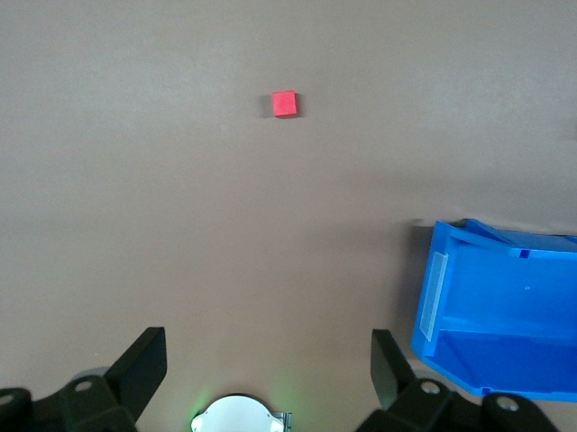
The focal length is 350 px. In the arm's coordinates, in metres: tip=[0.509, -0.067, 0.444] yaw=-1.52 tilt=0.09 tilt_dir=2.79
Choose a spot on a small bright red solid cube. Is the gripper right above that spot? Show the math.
Small bright red solid cube: pixel (283, 99)
Going straight down, the gripper lands at: (294, 212)
Offset right in the image ≈ -0.013 m
Offset up in the image ≈ 0.180 m
Image right, in the arm's axes = (cos(yaw), sin(yaw)) = (cos(-1.52), sin(-1.52)) = (0.051, -0.999)
Image up, in the arm's axes = (-sin(yaw), cos(yaw)) = (0.999, 0.051)
Move = offset right * image right + offset up * image up = -0.013 * (0.051, -0.999) + 0.180 * (0.999, 0.051) = (0.179, 0.022) m
New position = tip + move = (0.509, -0.067) + (0.179, 0.022) = (0.688, -0.045) m
Length of the move = sqrt(0.179^2 + 0.022^2) = 0.180 m
Lined up (within 0.02 m)? 0.180 >= 0.02, so no
